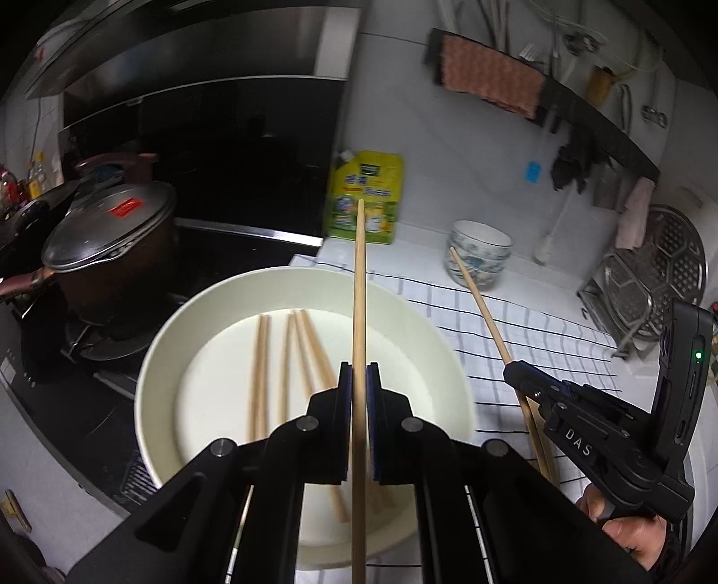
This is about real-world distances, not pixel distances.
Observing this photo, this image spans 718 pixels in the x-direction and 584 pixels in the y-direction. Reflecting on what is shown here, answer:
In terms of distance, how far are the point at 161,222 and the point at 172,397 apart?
17.6 centimetres

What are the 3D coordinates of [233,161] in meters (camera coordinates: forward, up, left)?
(0.405, 0.247, 0.221)

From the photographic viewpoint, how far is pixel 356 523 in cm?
9.1

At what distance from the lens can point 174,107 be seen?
323 mm

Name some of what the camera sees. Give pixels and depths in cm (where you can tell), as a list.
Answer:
- checked cloth (473, 358): 35.5 cm
- yellow-green pouch (366, 198)
- lidded pot (108, 225)
- metal dish rack (651, 288)
- wooden chopstick (359, 292): 15.3 cm
- wide white bowl (153, 387): 18.0 cm

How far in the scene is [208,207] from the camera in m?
0.468

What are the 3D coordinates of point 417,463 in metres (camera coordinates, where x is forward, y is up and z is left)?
(0.066, -0.045, -0.016)

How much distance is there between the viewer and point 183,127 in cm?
35.4

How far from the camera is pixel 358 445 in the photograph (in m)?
0.107

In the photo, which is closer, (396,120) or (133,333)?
(133,333)

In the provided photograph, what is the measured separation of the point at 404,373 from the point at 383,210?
1.066ft

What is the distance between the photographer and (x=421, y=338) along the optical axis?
28.8 centimetres

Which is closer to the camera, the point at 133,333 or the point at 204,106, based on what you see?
the point at 133,333

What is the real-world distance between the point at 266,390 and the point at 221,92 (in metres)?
0.461

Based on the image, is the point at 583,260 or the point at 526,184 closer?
the point at 526,184

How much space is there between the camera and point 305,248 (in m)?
0.484

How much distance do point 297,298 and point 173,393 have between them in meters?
0.179

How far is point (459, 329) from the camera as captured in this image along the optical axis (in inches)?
15.33
